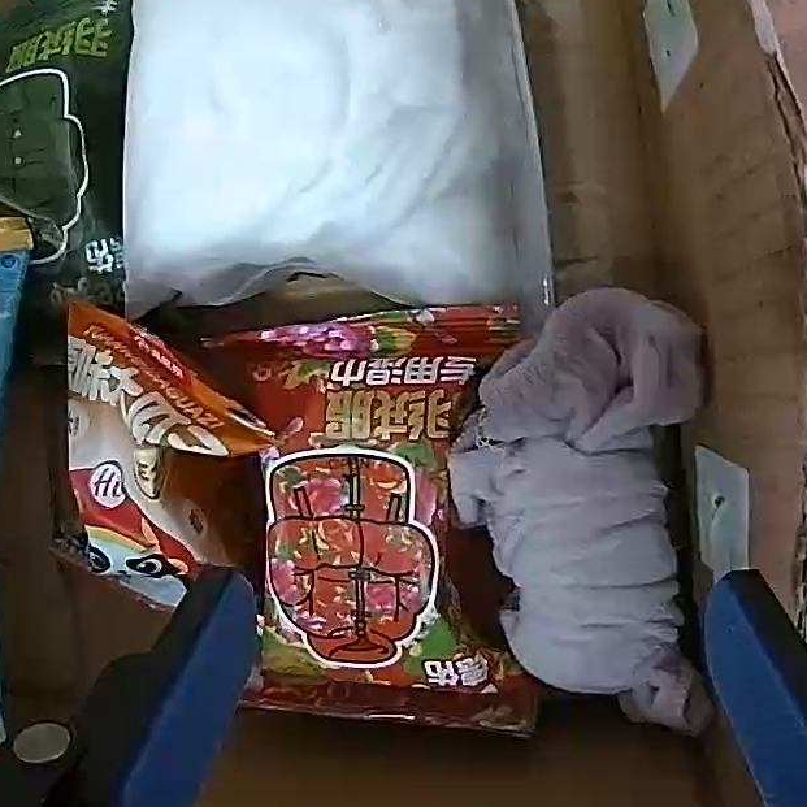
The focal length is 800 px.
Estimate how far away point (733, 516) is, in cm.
15.8
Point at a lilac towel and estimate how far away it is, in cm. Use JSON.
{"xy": [589, 506], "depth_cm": 17.9}
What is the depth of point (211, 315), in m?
0.217
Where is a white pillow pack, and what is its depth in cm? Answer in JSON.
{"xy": [316, 142], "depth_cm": 17.2}
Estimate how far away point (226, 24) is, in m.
0.172
